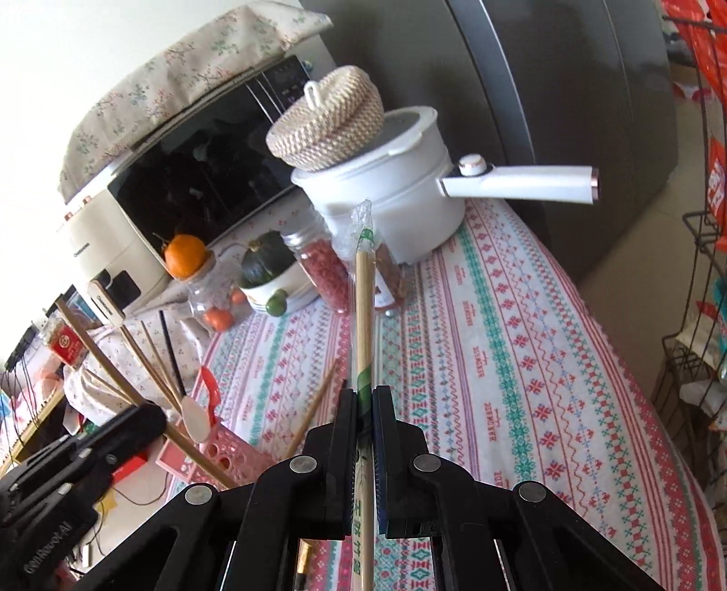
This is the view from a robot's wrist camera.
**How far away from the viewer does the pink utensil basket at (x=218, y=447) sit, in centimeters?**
28.2 cm.

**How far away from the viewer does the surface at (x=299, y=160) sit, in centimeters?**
39.9 cm.

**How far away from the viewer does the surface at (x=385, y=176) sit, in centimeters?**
38.8 cm.

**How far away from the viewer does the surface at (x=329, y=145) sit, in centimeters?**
37.1 cm.

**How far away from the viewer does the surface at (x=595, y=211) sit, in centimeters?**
57.6 cm.

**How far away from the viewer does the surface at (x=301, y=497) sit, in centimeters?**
6.2 cm.

